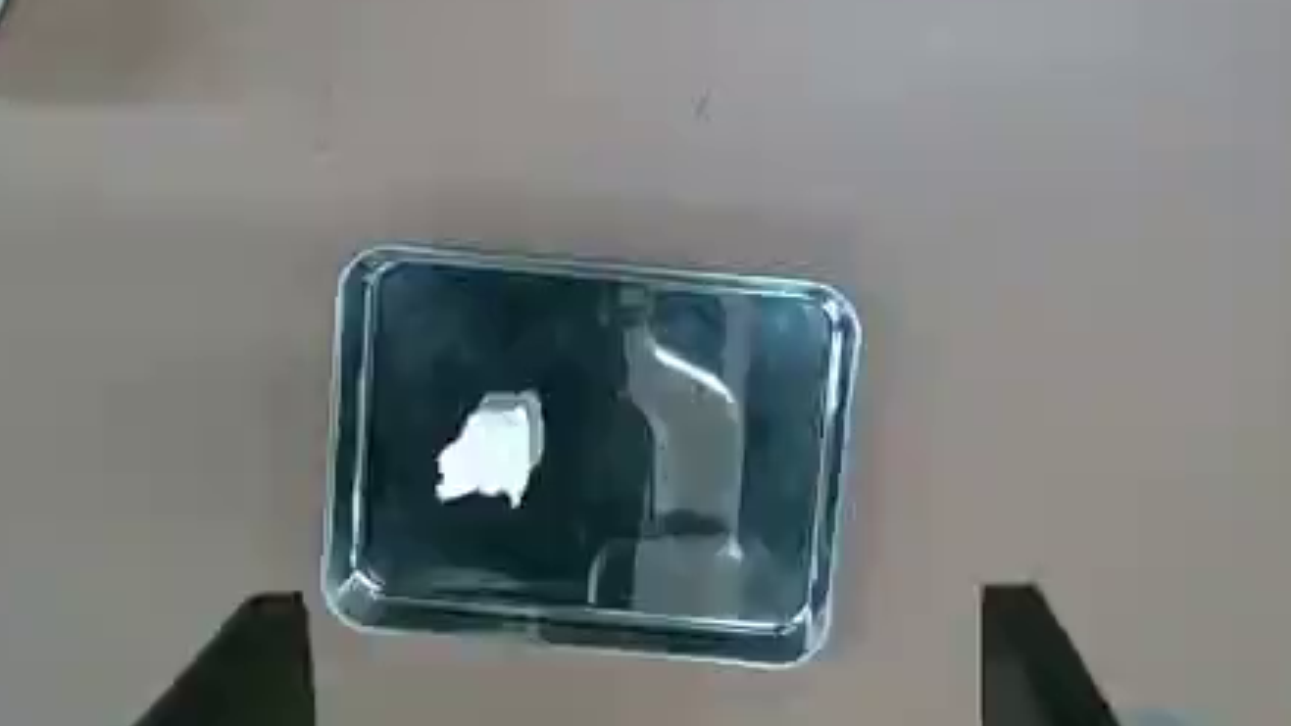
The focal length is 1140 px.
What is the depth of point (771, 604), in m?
0.59
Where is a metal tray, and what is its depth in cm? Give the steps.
Position in the image: (671, 527)
Opposite edges: (333, 432), (842, 478)
Span in pixels = sqrt((842 - 333)**2 + (478 - 432)**2) = 511 px
Physical span ~ 26.6 cm
Depth = focal length * physical span / span in pixels = 1140 * 26.6 / 511 = 59.3 cm
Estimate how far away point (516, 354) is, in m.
0.58
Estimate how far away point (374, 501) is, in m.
0.59
